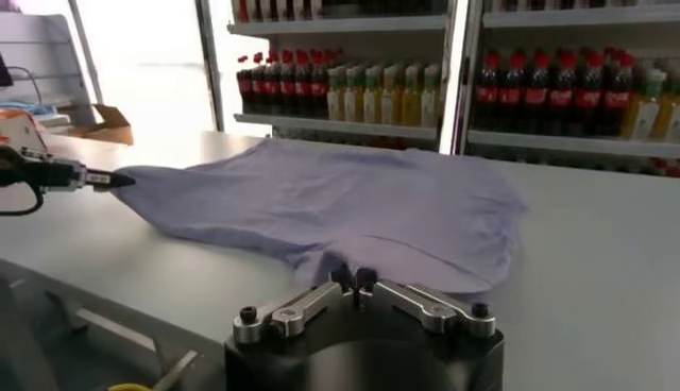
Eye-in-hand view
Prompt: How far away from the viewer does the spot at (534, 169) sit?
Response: In camera coordinates, the spot at (534, 169) has a depth of 65.6cm.

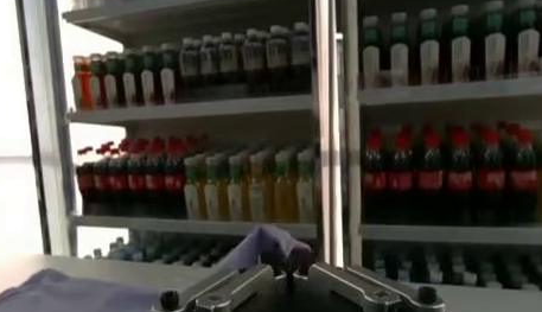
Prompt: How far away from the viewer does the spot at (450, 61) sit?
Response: In camera coordinates, the spot at (450, 61) has a depth of 100.9cm.

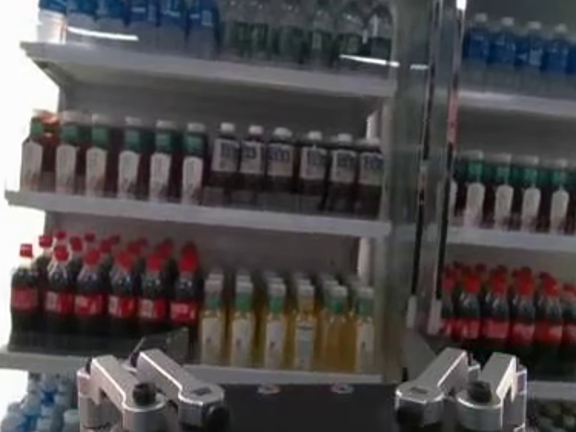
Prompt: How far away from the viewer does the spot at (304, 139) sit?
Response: In camera coordinates, the spot at (304, 139) has a depth of 124.4cm.

